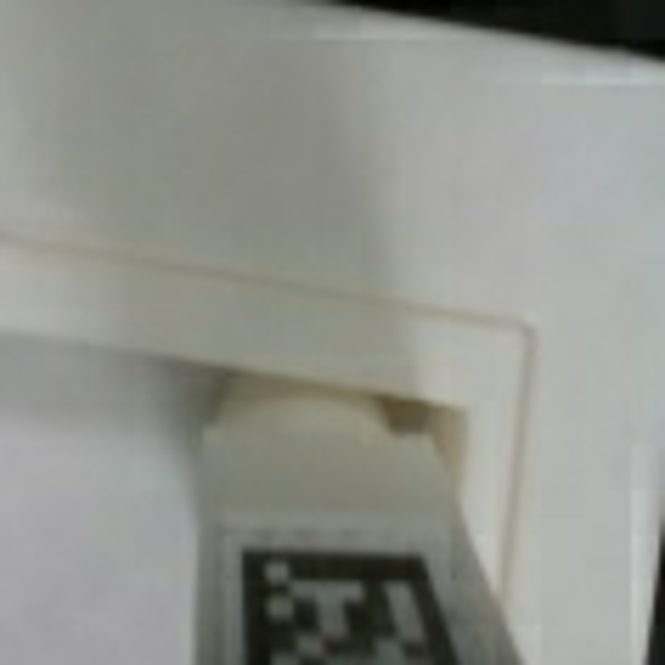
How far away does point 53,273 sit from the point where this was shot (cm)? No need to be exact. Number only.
11
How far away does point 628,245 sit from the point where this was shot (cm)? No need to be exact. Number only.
12
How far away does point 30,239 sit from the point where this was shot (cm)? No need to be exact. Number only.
11
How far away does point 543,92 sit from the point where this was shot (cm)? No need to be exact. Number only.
12
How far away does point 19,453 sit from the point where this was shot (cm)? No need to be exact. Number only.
14
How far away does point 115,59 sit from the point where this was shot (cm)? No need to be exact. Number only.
11
